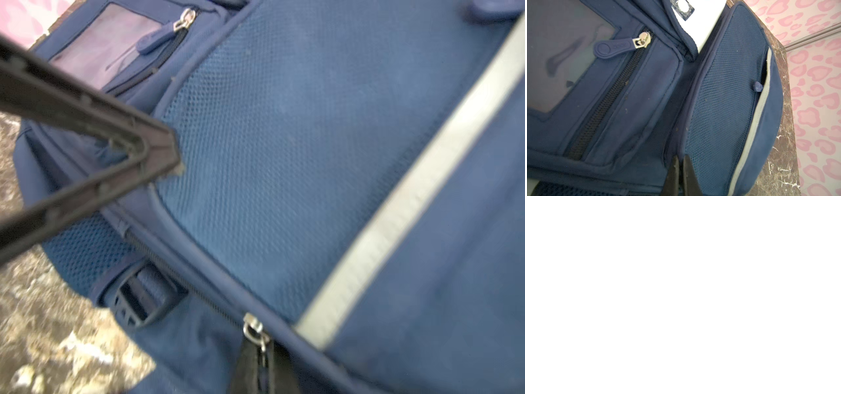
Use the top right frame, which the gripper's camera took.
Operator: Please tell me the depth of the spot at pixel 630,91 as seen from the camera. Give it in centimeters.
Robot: ~9.3cm
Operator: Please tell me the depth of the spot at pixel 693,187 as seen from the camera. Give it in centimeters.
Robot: ~6.0cm
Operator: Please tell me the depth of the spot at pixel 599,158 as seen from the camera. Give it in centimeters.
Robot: ~8.5cm
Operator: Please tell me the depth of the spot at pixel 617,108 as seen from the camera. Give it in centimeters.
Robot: ~8.8cm
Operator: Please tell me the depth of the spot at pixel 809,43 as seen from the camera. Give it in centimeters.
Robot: ~58.7cm
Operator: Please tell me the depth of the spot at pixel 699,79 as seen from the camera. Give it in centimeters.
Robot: ~10.5cm
